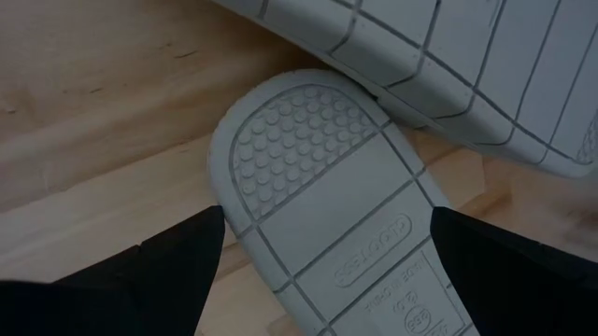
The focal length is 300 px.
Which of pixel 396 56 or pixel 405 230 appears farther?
pixel 405 230

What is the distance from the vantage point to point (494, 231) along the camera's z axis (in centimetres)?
8.3

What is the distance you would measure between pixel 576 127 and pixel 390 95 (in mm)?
88

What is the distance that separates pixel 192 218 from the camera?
0.307 feet

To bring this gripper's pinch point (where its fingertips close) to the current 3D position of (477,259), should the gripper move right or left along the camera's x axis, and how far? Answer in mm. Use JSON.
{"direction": "right", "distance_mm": 39}

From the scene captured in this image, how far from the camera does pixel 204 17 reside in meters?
0.130

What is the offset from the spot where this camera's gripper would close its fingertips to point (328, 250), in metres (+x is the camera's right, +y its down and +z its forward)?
(0.000, 0.011, 0.006)

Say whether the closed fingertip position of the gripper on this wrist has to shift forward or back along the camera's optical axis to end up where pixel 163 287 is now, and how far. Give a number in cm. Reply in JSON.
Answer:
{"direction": "back", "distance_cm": 4.1}

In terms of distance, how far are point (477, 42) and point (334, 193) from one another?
77 millimetres

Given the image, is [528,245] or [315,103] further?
[315,103]

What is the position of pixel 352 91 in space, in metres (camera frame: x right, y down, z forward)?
(0.021, -0.033, 0.124)

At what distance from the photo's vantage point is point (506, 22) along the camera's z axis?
112 millimetres

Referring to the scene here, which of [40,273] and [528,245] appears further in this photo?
[40,273]

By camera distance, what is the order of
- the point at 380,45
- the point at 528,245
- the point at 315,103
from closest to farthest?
the point at 528,245
the point at 380,45
the point at 315,103

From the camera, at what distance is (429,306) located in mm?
133

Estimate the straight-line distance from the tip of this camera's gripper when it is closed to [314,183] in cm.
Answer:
1.7

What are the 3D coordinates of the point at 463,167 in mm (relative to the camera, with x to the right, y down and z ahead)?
(114, -2, 211)

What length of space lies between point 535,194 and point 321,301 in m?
0.234

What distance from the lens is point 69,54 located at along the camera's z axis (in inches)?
4.57

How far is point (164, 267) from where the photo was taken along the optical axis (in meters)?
0.069

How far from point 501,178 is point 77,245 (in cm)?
27.2

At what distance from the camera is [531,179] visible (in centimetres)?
24.4

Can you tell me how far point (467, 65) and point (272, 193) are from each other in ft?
0.282

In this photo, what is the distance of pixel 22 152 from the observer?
0.118m

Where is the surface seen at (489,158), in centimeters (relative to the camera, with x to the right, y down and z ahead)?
(13.7, -0.9, 21.9)

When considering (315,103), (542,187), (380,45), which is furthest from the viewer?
(542,187)

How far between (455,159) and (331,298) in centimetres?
14.2
